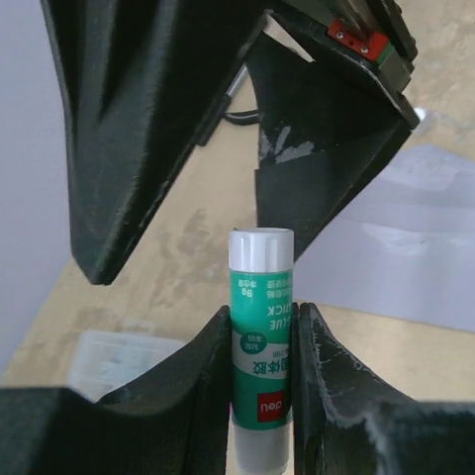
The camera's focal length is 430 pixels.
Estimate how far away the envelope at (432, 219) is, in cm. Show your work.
Real size ≈ 15.9 cm
Opposite edges: (413, 321), (445, 151)
Size in pixels = √((445 − 413)² + (321 − 151)²) = 173 px
Distance = focal length × real size / size in pixels = 430 × 15.9 / 173 = 39.5 cm
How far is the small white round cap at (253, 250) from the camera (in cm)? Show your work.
Real size ≈ 1.9 cm
Opposite edges: (229, 250), (293, 250)
Size in pixels = 293 − 229 = 64 px
Distance = focal length × real size / size in pixels = 430 × 1.9 / 64 = 12.8 cm
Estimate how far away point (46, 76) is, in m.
0.521
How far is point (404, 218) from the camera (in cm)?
40.3
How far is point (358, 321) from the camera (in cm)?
38.3
